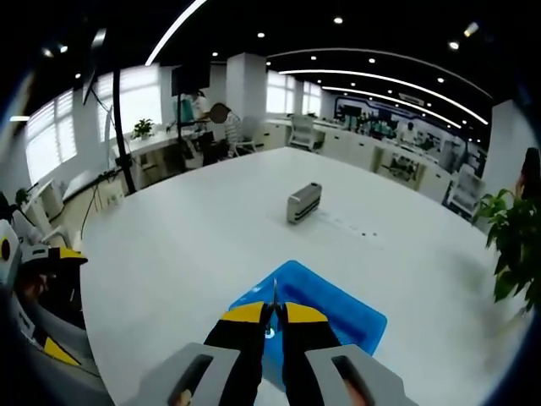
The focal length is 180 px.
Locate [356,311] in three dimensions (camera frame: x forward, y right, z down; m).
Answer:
(0.195, 0.111, 0.127)

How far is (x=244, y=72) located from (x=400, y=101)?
4474mm

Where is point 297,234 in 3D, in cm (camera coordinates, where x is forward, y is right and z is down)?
(38.4, 5.2, 4.0)

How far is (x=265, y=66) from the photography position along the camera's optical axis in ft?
10.336

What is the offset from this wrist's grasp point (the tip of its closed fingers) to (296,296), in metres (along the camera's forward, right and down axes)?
(0.129, 0.032, 0.062)

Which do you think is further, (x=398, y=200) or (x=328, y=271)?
(x=398, y=200)

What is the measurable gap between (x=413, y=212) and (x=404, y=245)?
9.47 inches

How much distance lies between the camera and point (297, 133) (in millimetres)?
2720

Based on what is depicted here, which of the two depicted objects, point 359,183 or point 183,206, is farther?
point 359,183

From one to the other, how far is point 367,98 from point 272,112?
130.67 inches

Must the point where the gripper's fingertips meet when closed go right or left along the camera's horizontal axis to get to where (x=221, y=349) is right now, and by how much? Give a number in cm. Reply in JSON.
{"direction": "left", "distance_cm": 2.3}

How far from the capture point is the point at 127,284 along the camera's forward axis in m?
0.231

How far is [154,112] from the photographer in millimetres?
2809

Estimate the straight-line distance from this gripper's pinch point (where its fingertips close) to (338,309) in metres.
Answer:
0.143

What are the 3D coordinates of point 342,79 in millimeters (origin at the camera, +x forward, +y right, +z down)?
(4219, 2263, -4419)

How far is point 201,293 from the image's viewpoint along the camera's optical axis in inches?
9.79

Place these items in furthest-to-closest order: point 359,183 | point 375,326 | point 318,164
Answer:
point 318,164 → point 359,183 → point 375,326

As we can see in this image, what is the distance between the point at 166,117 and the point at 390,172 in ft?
17.702

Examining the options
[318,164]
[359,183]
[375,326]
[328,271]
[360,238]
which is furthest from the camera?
[318,164]

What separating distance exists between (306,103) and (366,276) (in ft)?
21.846

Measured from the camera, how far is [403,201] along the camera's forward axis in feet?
1.850

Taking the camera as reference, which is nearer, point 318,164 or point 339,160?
point 318,164

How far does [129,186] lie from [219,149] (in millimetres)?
1568

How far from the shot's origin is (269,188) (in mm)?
571

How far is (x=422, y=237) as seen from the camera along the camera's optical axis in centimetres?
38.5

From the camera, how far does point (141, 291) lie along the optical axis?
228 millimetres

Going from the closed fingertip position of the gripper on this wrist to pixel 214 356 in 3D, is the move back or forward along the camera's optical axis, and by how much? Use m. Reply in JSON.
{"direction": "back", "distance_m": 0.079}
